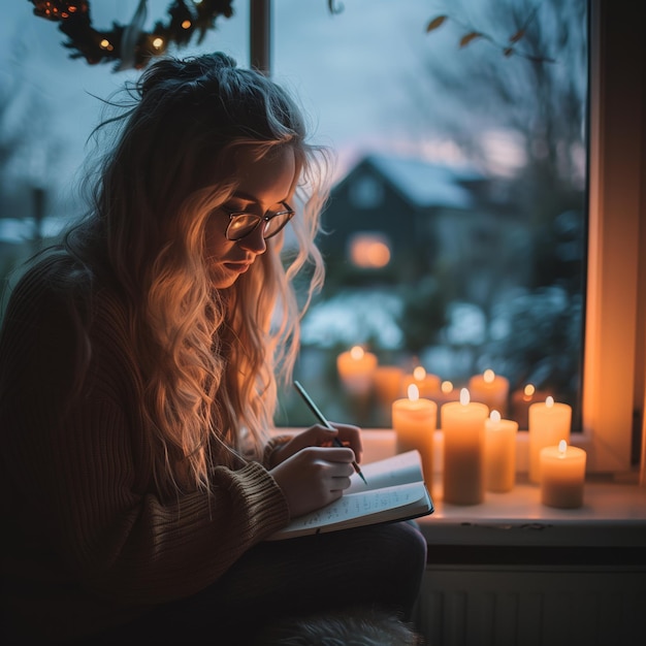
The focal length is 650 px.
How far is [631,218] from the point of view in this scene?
1253mm

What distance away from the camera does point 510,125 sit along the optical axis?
1.32 metres

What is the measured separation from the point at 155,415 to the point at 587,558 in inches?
33.2

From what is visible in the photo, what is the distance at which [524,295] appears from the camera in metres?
1.39

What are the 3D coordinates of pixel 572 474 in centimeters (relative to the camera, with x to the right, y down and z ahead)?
(45, 27, 118)

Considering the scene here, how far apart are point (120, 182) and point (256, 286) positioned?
1.08 ft

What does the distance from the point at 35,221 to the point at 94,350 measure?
0.66 meters

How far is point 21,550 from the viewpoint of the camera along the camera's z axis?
33.7 inches

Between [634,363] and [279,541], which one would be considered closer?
[279,541]

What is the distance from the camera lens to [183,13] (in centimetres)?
122

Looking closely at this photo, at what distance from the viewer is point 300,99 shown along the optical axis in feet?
3.46

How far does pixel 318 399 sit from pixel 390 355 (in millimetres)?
188

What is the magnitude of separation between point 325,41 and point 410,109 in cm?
22

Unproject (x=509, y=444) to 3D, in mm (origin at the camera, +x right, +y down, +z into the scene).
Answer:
(355, 231, 1241)

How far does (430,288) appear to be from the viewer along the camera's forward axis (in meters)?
1.40

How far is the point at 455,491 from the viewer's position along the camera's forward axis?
1208mm

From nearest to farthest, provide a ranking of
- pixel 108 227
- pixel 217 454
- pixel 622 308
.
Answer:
pixel 108 227 → pixel 217 454 → pixel 622 308

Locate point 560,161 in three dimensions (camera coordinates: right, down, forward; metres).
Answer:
(0.48, -0.33, 1.32)

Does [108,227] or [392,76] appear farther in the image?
[392,76]

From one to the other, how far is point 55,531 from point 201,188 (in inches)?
18.5

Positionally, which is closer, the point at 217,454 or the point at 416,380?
the point at 217,454

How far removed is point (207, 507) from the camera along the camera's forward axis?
87 cm

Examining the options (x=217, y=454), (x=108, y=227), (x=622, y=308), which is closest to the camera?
(x=108, y=227)
